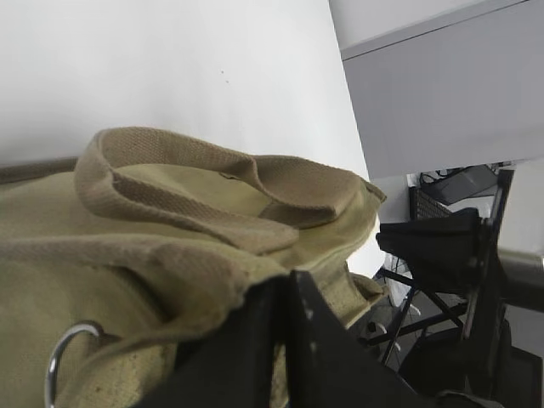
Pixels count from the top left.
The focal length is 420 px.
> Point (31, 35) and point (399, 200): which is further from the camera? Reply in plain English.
Of point (31, 35) and point (399, 200), the more distant from the viewpoint is point (399, 200).
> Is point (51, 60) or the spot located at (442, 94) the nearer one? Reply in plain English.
Of the spot located at (442, 94) and point (51, 60), the one nearer the lens is point (51, 60).
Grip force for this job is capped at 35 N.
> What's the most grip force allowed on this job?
The grip force is capped at 35 N.
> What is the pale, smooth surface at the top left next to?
The khaki fabric item
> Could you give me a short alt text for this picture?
Wrist-camera close-up of khaki fabric and straps
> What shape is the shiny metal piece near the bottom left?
Curved, like a ring
